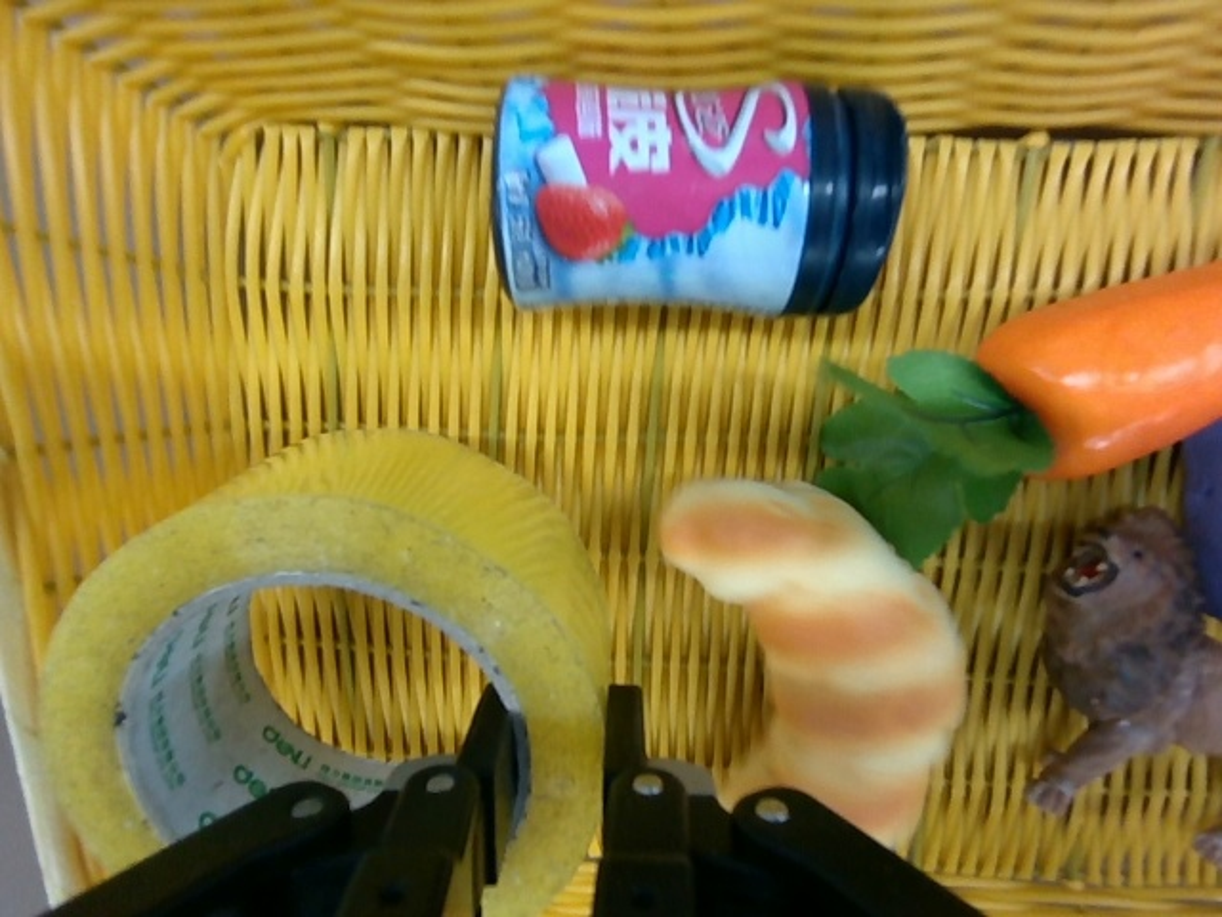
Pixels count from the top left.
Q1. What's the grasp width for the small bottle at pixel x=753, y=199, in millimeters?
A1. about 42 mm

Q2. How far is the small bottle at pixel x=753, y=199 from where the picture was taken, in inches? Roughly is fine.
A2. about 6 in

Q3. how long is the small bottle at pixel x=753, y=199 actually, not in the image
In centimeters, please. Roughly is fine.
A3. about 8 cm

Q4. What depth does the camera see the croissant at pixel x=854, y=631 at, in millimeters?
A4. about 173 mm

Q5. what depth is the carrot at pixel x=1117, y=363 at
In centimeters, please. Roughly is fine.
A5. about 16 cm

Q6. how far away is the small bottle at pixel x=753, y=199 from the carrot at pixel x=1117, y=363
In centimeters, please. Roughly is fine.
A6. about 9 cm

